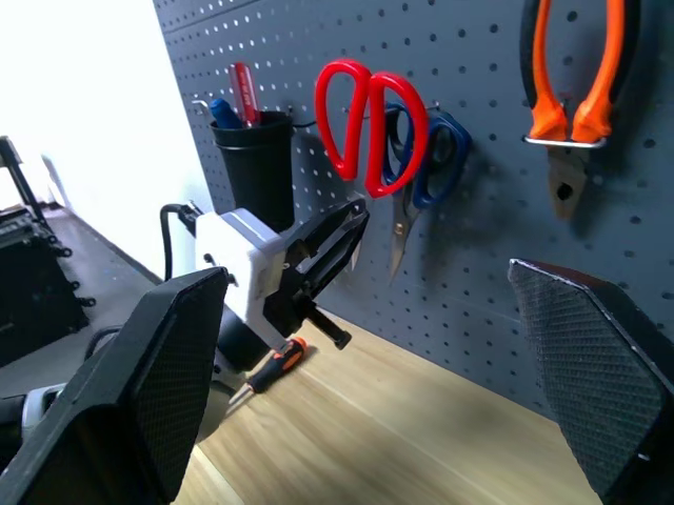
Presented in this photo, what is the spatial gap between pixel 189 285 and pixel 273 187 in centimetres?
35.8

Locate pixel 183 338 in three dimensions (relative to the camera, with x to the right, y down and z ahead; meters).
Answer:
(-0.026, 0.016, 0.074)

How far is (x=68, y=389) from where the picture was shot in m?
0.059

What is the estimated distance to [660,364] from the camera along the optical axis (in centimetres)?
6.1

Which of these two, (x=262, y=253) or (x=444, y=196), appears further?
(x=444, y=196)

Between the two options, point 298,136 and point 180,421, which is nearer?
point 180,421

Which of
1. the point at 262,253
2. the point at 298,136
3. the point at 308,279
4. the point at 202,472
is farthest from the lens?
the point at 298,136

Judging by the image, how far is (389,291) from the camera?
49.5 centimetres

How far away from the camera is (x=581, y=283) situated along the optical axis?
78 millimetres

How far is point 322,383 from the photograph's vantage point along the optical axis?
490 mm

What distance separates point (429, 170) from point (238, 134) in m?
0.184

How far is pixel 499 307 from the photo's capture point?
383 mm

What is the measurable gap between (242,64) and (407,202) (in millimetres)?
225

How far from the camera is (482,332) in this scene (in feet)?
1.357

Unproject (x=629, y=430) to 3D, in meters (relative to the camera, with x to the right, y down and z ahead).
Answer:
(0.047, 0.028, 0.064)

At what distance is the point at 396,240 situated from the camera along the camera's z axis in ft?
1.265

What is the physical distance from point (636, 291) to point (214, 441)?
410mm

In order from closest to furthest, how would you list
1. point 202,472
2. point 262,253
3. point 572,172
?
point 262,253 → point 572,172 → point 202,472

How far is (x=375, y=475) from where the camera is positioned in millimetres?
374

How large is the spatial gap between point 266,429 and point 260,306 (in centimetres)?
25.7

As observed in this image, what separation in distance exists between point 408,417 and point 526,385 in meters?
0.120

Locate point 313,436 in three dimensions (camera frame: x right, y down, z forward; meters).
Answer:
(-0.018, 0.191, 0.426)
